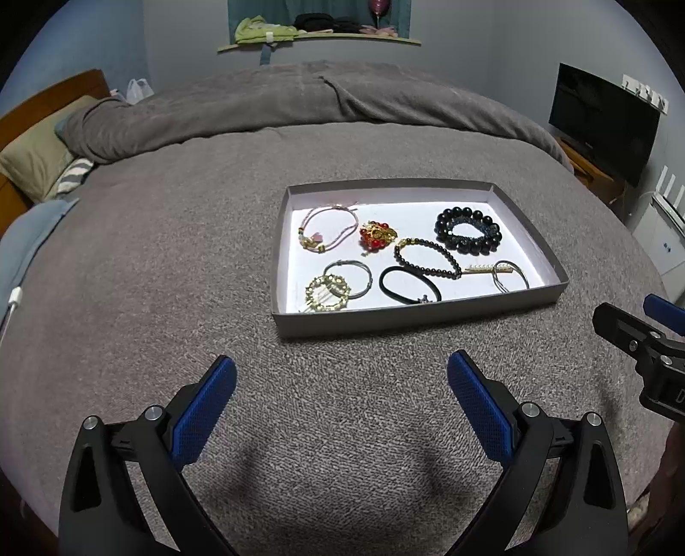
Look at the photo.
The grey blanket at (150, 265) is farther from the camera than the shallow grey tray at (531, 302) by 2.5 inches.
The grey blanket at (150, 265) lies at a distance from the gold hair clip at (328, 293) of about 9.3 inches.
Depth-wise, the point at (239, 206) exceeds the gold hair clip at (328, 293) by 4.2 inches.
